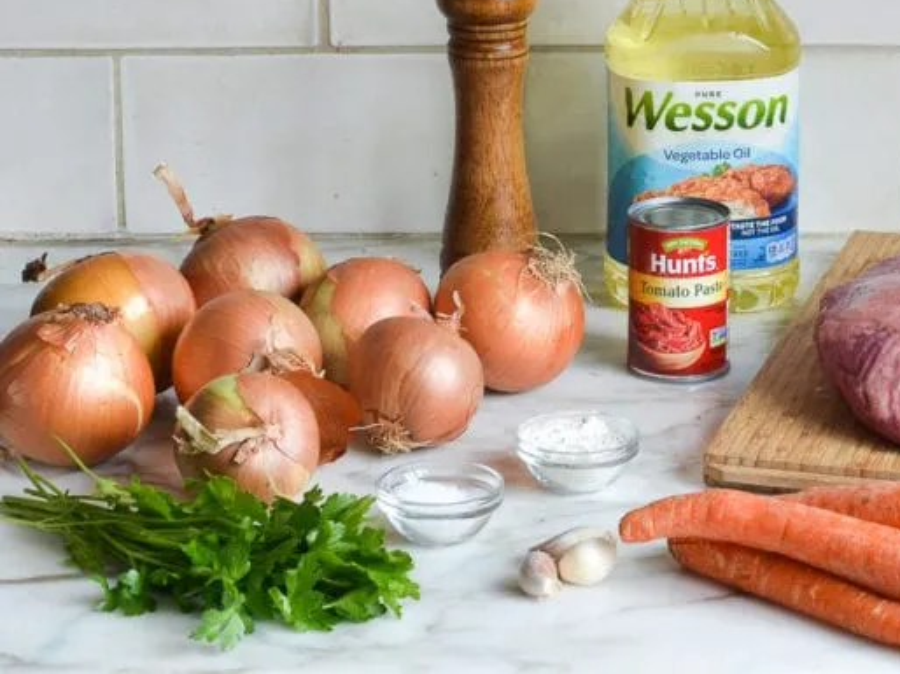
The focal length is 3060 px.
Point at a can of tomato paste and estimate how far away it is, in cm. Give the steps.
Location: (678, 289)
Edges: (678, 198), (678, 382)
Size in pixels = 382 - 198 = 184 px
Physical size ≈ 9.9 cm
Depth = focal length × physical size / size in pixels = 3060 × 9.9 / 184 = 164.6 cm
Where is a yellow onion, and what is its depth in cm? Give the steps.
Location: (244, 251)
Edges: (154, 174), (316, 279)
Size in pixels = √((316 - 154)² + (279 - 174)²) = 193 px
Physical size ≈ 10.5 cm
Depth = focal length × physical size / size in pixels = 3060 × 10.5 / 193 = 166.5 cm
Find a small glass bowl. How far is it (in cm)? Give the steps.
Location: (440, 501)
Edges: (379, 503), (503, 498)
Size in pixels = √((503 - 379)² + (503 - 498)²) = 124 px
Physical size ≈ 5.9 cm
Depth = focal length × physical size / size in pixels = 3060 × 5.9 / 124 = 145.6 cm
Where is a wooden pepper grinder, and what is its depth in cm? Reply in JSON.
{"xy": [487, 102], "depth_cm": 175.4}
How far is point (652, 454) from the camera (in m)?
1.57
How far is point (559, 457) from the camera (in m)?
1.51
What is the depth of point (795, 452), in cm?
152.4
